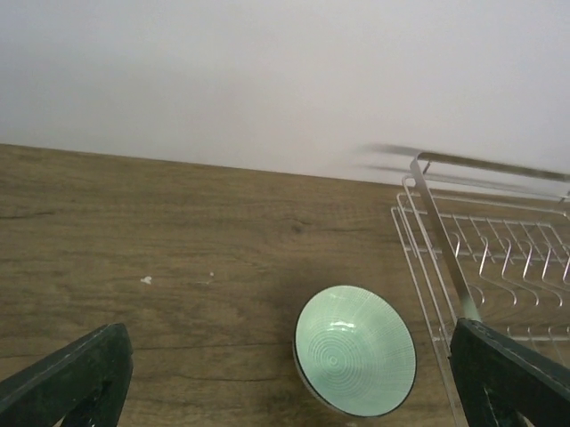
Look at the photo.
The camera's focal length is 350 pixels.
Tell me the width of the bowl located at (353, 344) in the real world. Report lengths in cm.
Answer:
11.0 cm
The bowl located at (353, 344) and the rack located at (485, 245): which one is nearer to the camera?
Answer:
the bowl
